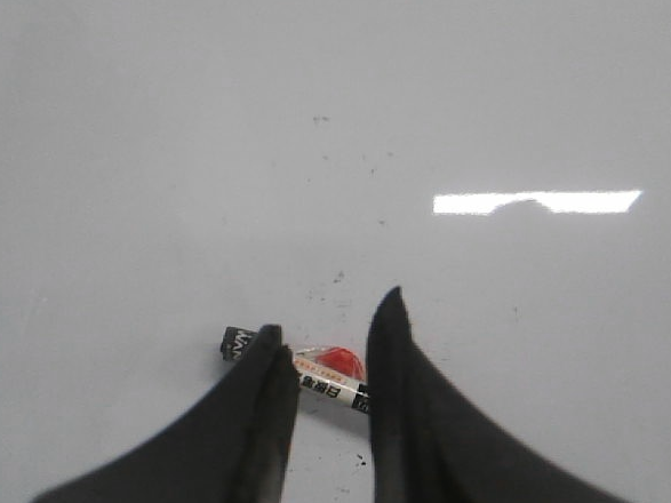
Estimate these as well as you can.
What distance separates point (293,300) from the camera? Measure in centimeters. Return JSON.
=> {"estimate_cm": 33.3}
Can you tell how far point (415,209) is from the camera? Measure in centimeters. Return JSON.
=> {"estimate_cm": 32.4}
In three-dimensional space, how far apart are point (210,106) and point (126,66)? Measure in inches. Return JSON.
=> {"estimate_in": 2.3}
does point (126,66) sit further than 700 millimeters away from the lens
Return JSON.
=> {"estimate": false}
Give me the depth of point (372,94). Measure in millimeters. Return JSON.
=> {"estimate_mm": 323}
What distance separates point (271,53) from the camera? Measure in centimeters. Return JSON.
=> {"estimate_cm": 32.8}
